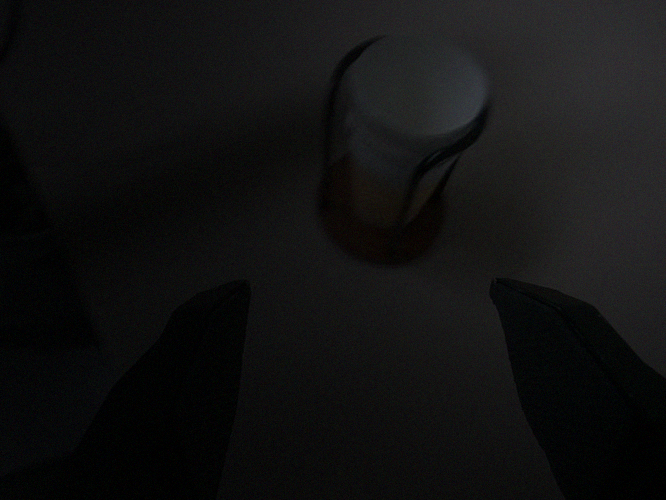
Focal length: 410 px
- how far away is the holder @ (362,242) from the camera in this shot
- The holder @ (362,242) lies at roughly 12.6 in from the camera.
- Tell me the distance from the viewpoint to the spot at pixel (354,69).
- The spot at pixel (354,69) lies at roughly 8.6 in from the camera.
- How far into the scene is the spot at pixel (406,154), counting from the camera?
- The picture puts the spot at pixel (406,154) at a depth of 8.9 in.
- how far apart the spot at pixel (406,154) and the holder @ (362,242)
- The real-world distance between the spot at pixel (406,154) and the holder @ (362,242) is approximately 4.2 in.
